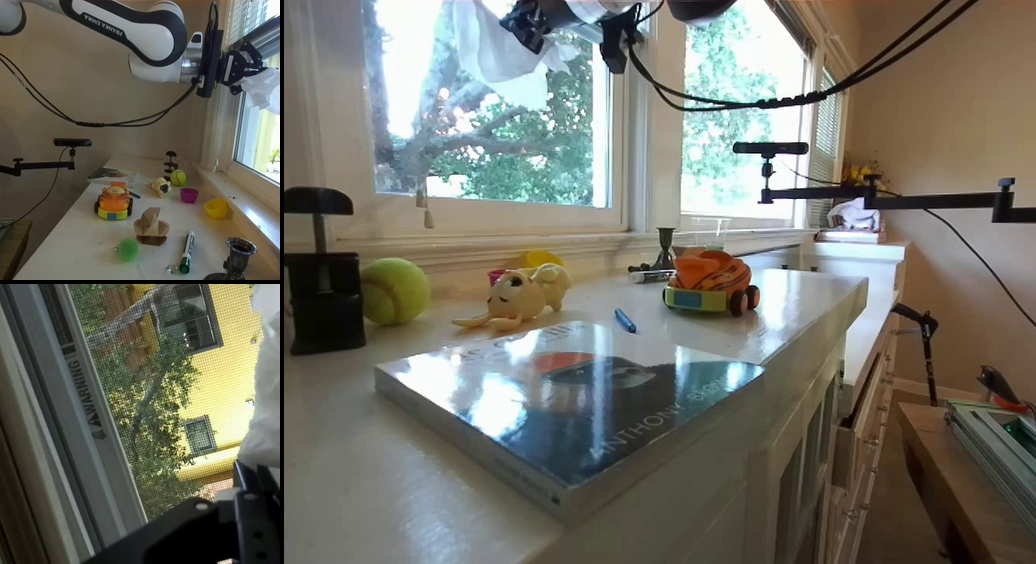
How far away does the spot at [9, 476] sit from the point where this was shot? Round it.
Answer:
The spot at [9, 476] sits about 17 cm away.
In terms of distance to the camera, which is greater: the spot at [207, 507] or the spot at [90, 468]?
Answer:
The spot at [90, 468], it's more distant.
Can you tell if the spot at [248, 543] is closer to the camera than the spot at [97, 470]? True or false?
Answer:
true
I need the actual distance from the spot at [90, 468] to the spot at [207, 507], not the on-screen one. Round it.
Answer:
Roughly 12 cm in a straight line.
